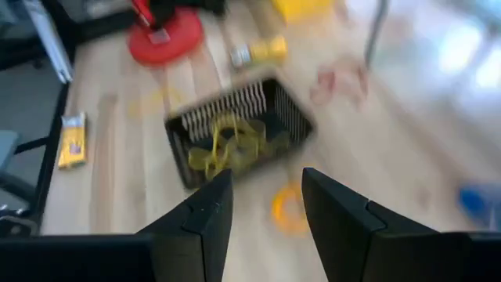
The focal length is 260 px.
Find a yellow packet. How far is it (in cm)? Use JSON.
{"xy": [72, 156], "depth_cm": 36.1}
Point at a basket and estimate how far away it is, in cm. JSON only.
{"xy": [261, 102], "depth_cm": 35.5}
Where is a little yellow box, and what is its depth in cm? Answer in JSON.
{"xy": [293, 14], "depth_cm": 47.7}
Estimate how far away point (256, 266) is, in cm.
26.4
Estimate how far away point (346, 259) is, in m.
0.07
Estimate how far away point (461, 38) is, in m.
0.39
